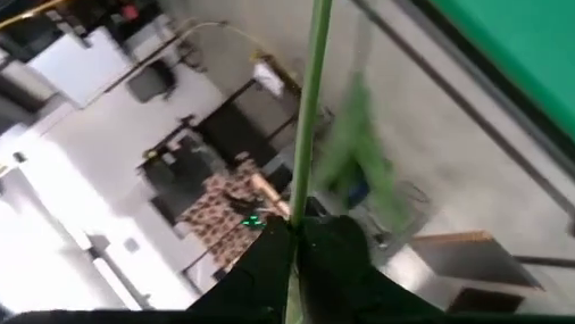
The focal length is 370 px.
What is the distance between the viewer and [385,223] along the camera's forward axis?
315.6 cm

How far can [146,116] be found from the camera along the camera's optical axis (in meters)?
5.217

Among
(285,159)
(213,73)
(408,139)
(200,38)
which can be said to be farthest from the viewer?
(213,73)

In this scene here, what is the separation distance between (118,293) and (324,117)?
2.811 m

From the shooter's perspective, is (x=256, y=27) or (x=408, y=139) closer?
(x=408, y=139)

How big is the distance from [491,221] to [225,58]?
124.94 inches

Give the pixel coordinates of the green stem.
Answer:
(314, 96)

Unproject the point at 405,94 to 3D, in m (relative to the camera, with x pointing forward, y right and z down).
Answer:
(2.091, 0.646, -0.371)

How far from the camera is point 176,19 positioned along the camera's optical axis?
15.394 feet

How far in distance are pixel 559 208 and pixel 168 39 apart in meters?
4.789

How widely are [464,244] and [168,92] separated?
4.360m

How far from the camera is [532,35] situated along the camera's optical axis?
34.6 cm

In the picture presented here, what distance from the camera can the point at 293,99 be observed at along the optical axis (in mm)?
3180

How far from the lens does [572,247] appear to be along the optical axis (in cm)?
188.3

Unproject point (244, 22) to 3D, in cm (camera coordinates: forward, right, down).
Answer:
(310.6, -36.6, -118.2)

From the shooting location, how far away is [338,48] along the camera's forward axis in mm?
2290

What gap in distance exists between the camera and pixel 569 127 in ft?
1.248

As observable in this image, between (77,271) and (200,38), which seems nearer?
(77,271)
